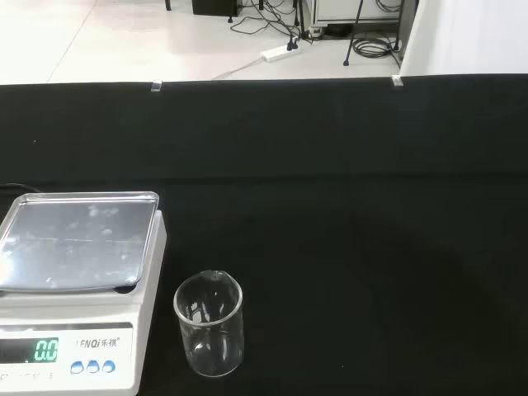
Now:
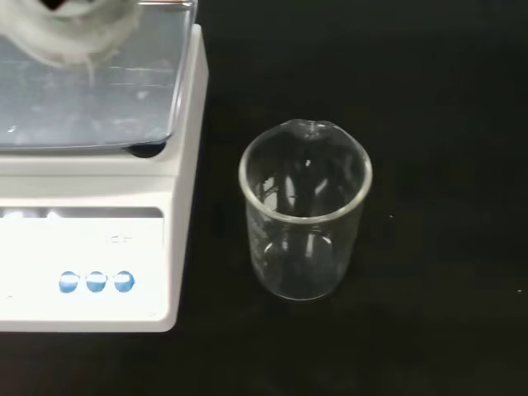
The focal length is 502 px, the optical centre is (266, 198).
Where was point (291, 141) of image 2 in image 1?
[204, 281]
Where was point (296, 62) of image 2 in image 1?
[223, 227]
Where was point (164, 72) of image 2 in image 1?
[137, 242]
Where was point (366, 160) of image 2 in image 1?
[239, 290]
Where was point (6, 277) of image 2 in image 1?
[41, 366]
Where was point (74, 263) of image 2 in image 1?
[80, 356]
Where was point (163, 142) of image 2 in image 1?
[134, 284]
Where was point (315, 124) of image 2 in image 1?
[217, 273]
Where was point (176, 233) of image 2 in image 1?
[140, 337]
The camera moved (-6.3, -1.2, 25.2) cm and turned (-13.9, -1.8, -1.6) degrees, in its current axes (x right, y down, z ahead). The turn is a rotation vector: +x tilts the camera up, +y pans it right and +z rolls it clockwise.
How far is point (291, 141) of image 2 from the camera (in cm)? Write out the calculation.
Match in image 1: (204, 281)
Lens distortion: small
With the camera's turn undone = (204, 281) rotated by (13.9, 1.8, 1.6) degrees = (220, 157)
Parallax in x = 220 − 291 = -71 px
Pixels from centre = 220 − 266 = -46 px
Depth = (focal length × move right − pixels from centre × move ahead) / parallax = (502 × (-6.3) − (-46) × 25.2) / (-71) = (-3162.6 − (-1159.2)) / (-71) = -2003.4 / (-71) = 28.2 cm
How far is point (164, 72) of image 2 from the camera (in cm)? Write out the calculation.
Match in image 1: (137, 242)
Lens distortion: small
With the camera's turn undone = (137, 242) rotated by (13.9, 1.8, 1.6) degrees = (153, 116)
Parallax in y = 116 − 72 = 44 px
Pixels from centre = 116 − 198 = -82 px
Depth = (focal length × move down − pixels from centre × move ahead) / parallax = (502 × (-1.2) − (-82) × 25.2) / 44 = (-602.4 − (-2066.4)) / 44 = 1464 / 44 = 33.3 cm
